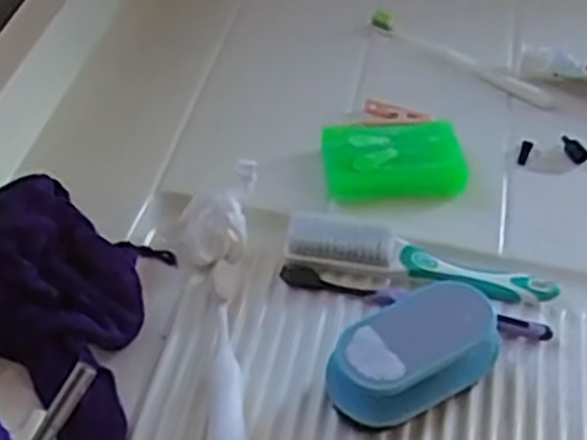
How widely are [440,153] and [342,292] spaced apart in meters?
0.143

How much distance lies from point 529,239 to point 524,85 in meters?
0.133

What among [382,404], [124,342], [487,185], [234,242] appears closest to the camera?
[382,404]

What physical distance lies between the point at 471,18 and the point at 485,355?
0.438 metres

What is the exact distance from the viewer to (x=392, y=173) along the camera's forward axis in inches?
25.31

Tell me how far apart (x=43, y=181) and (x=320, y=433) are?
26.3 centimetres

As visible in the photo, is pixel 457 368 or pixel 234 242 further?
pixel 234 242

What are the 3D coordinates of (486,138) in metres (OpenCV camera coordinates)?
(0.157, -0.067, 0.694)

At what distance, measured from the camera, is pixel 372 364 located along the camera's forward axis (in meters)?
0.502

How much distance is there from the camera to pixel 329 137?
664 millimetres

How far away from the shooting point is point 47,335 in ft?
1.724

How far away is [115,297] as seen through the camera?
55.8 centimetres

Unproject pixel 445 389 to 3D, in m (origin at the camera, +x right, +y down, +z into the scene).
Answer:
(0.089, 0.100, 0.515)

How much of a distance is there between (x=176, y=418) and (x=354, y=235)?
0.571 ft

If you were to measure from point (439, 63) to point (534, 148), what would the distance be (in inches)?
5.14

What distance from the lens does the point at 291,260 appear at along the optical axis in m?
0.605

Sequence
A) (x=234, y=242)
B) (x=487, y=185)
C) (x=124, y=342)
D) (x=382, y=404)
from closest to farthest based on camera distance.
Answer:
1. (x=382, y=404)
2. (x=124, y=342)
3. (x=234, y=242)
4. (x=487, y=185)

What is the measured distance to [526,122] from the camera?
2.350 feet

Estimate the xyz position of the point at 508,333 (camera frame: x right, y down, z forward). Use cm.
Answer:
(14.0, 7.4, 56.9)

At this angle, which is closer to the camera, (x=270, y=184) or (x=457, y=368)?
(x=457, y=368)

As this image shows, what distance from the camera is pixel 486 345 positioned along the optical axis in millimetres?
523

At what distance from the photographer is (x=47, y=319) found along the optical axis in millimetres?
527

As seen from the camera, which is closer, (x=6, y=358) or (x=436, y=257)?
(x=6, y=358)
